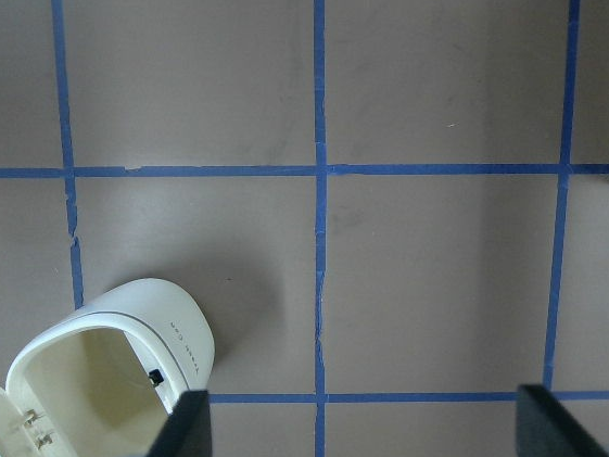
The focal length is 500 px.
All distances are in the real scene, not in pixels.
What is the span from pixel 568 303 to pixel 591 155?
0.150 meters

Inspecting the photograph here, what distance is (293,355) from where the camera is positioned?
52.3cm

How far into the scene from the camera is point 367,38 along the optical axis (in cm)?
45.8

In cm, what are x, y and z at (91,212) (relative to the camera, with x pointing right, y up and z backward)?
(-20.8, 1.6, -50.1)

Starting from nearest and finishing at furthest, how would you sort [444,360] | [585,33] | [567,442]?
[567,442], [585,33], [444,360]

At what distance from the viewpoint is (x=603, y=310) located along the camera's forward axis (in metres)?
0.500

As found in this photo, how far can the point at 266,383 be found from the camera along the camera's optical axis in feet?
1.739

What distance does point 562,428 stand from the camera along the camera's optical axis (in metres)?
0.118

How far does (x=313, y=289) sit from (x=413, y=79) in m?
0.226

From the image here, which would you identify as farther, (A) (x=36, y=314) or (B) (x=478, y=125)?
(A) (x=36, y=314)

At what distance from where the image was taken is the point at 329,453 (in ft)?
1.781

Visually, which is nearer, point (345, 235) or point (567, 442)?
point (567, 442)

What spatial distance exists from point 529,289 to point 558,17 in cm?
26.2

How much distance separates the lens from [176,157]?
1.599ft

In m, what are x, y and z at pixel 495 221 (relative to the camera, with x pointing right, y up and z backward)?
(0.188, 0.006, -0.487)

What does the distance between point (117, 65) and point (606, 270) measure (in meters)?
0.516

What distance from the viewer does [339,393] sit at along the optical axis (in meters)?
0.529

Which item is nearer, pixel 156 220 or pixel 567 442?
pixel 567 442

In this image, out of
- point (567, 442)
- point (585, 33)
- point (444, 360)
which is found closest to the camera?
point (567, 442)

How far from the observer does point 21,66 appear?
47.3 cm

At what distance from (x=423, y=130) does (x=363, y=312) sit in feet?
0.625

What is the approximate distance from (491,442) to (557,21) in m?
0.431

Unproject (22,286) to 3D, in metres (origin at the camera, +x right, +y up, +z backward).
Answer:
(-0.284, -0.058, -0.519)
